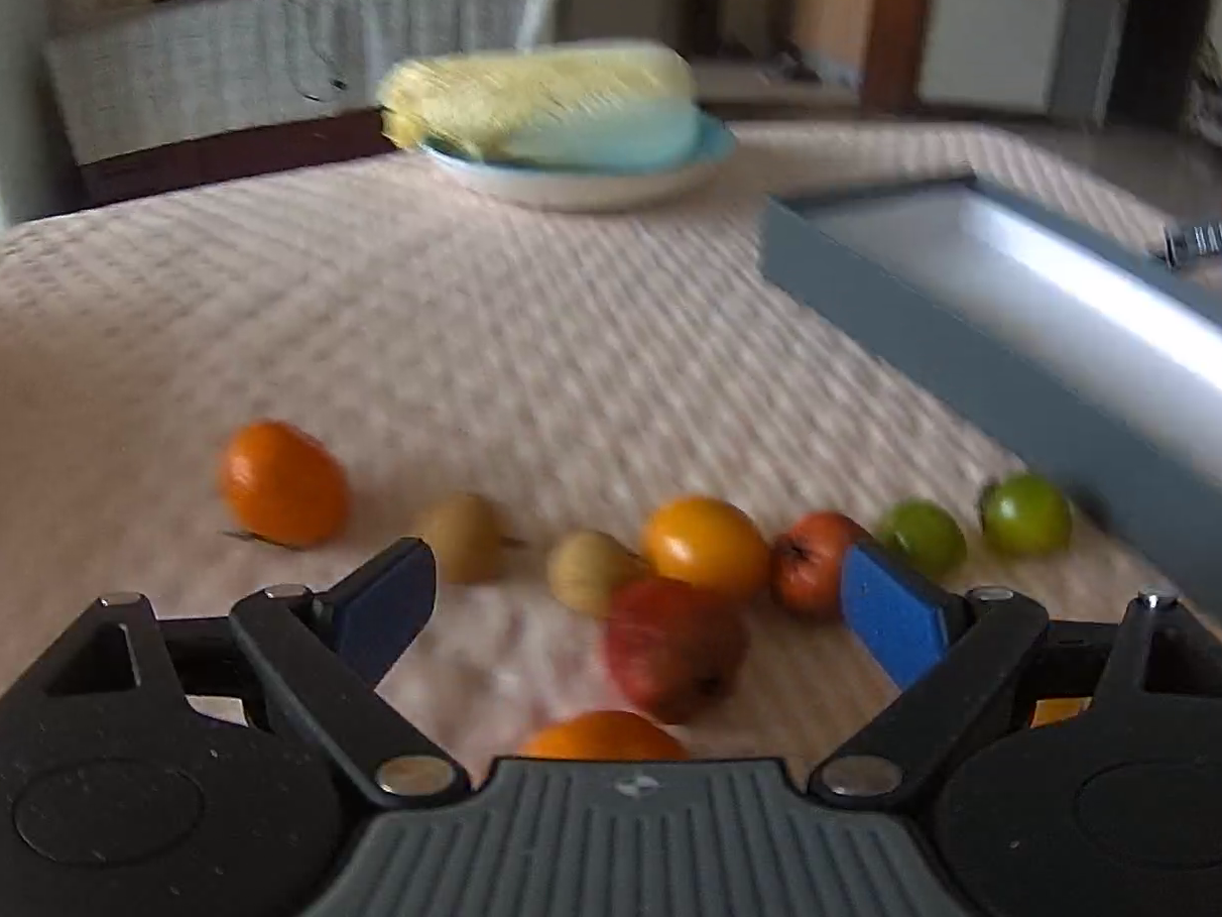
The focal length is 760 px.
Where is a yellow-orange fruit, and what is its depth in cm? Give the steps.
Pixel: (705, 547)
Endpoints: (645, 523), (770, 564)
Size in the image = √((770 - 645)² + (564 - 523)²) = 132 px
Actual size ≈ 3.6 cm
Depth = focal length · actual size / size in the image = 760 · 3.6 / 132 = 20.7 cm
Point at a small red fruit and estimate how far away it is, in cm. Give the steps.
Pixel: (817, 561)
Endpoints: (791, 613), (836, 511)
Size in the image = √((836 - 791)² + (613 - 511)²) = 111 px
Actual size ≈ 3.0 cm
Depth = focal length · actual size / size in the image = 760 · 3.0 / 111 = 20.5 cm
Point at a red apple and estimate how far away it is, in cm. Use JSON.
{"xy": [675, 648], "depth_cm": 16.2}
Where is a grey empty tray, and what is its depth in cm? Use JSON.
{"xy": [1046, 339], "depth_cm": 33.9}
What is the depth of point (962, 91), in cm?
269.4
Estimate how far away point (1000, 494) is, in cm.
22.0
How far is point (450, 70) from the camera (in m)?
0.435
